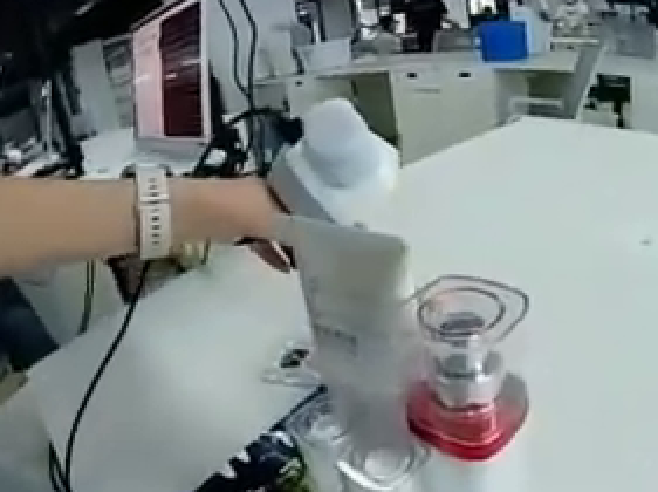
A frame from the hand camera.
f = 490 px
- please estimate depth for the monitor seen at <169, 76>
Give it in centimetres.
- 71.1cm
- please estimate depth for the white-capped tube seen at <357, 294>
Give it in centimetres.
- 17.6cm
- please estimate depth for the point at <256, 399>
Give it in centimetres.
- 38.7cm
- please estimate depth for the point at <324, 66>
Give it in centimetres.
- 371.7cm
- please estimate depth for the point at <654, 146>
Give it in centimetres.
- 82.7cm
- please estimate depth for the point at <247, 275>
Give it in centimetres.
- 60.9cm
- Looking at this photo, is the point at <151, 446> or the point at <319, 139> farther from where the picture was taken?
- the point at <151, 446>
